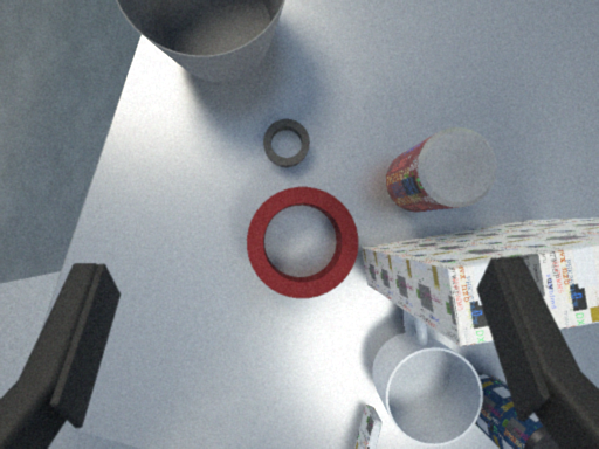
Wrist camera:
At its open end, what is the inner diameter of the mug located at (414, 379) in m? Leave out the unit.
0.086
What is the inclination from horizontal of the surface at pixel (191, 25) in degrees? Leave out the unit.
0
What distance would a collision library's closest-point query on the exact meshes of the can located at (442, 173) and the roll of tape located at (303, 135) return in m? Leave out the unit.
0.087
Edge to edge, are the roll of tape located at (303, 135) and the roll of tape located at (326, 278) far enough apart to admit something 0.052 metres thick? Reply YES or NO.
NO.
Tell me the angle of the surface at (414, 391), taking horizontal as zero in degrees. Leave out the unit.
0
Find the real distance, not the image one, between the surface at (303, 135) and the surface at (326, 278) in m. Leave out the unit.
0.148
